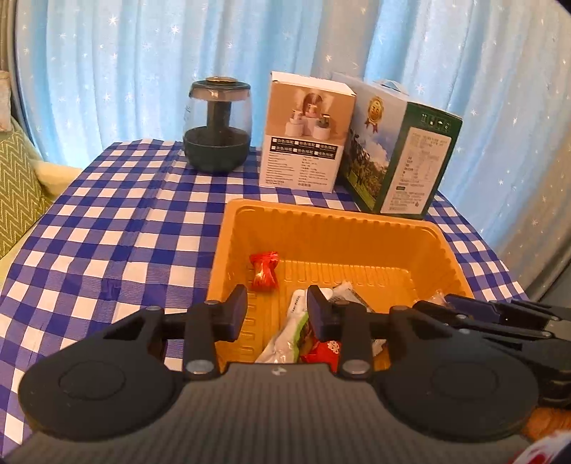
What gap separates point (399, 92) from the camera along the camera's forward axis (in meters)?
0.360

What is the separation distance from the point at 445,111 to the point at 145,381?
436 mm

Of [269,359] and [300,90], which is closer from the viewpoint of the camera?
[269,359]

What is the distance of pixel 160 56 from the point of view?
1.956ft

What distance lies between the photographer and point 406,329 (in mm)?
76

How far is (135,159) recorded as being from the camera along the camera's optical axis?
1.570ft

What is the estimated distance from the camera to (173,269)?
285 millimetres

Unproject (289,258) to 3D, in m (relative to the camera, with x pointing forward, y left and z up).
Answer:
(0.319, -0.013, -0.039)

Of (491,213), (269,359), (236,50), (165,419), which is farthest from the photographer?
(491,213)

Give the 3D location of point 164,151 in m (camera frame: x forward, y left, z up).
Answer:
(0.518, 0.243, 0.159)

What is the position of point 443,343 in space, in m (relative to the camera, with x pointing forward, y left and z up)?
(0.061, -0.048, -0.034)

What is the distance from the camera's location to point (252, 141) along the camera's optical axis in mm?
604

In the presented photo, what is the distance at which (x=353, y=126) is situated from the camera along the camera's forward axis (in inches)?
17.51

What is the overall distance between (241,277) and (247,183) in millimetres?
227

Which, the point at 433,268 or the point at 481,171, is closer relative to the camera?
the point at 433,268

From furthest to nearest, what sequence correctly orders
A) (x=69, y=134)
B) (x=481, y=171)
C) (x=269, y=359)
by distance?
(x=69, y=134)
(x=481, y=171)
(x=269, y=359)

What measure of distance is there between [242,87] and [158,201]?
235mm

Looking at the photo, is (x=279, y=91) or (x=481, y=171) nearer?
(x=279, y=91)

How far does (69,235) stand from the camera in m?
0.287

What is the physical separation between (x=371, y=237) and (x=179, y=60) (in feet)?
2.223

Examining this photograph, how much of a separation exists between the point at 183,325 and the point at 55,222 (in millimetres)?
369

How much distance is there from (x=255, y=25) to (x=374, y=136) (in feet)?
1.463

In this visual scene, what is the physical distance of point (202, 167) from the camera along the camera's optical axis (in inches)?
17.85
